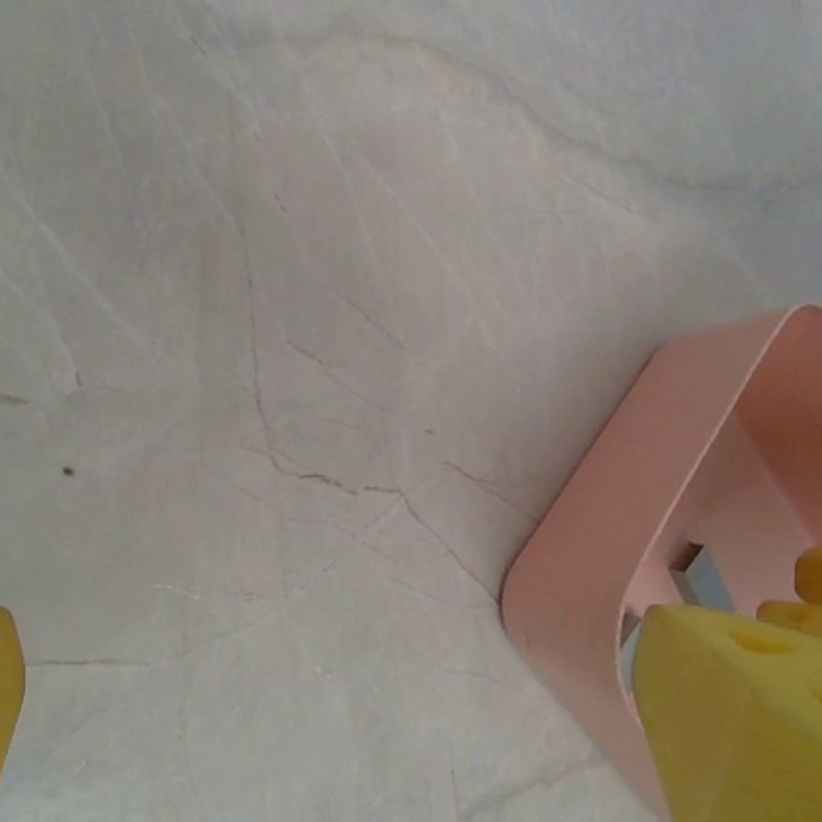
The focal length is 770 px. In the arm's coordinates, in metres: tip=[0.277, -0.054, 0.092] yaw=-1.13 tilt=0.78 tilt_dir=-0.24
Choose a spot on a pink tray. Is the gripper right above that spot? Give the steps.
Pink tray: at (754, 447)
Spot straight below the gripper: (133, 568)
Offset right in the picture ≈ 0.213 m
Offset up in the picture ≈ 0.023 m
Picture right, in the arm's axes = (cos(yaw), sin(yaw)) = (cos(-1.13), sin(-1.13)) = (0.427, -0.904)
Picture up, in the arm's axes = (-sin(yaw), cos(yaw)) = (0.904, 0.427)
Move = offset right × picture right + offset up × picture up = 0.213 × (0.427, -0.904) + 0.023 × (0.904, 0.427) = (0.112, -0.183) m
Goal = tip + move = (0.277, -0.054) + (0.112, -0.183) = (0.389, -0.237) m
Distance to move = √(0.112² + (-0.183)²) = 0.215 m
Lined up (within 0.02 m)? 0.215 ≥ 0.02, so no
